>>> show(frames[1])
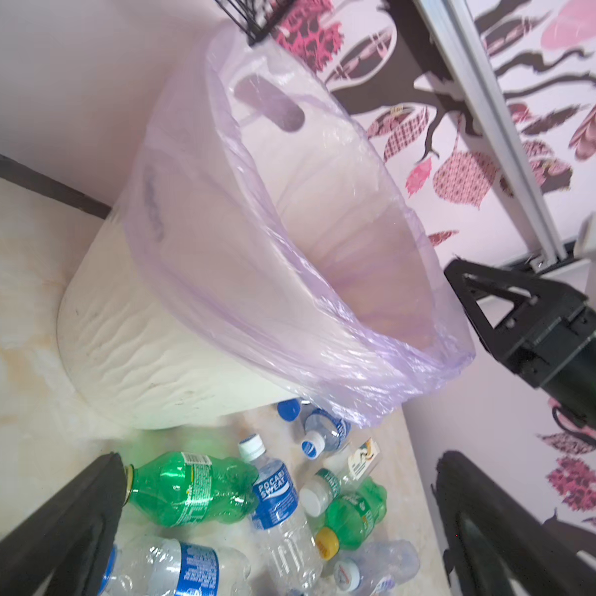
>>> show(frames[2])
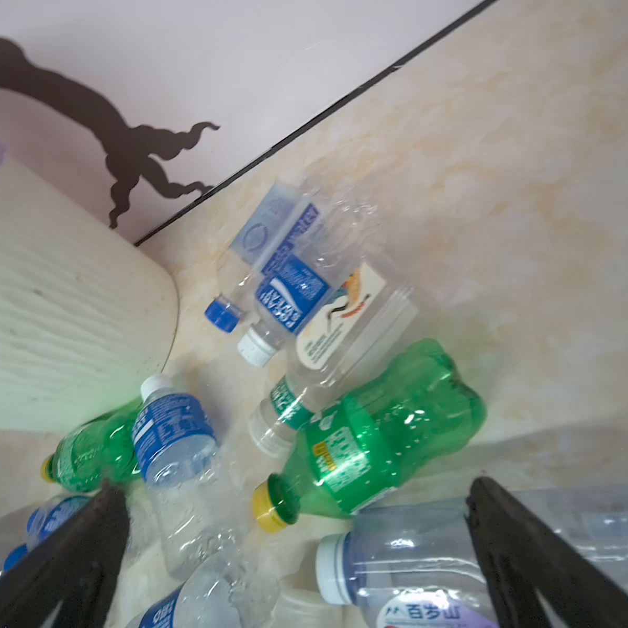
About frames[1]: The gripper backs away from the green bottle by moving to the right.
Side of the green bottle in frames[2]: right.
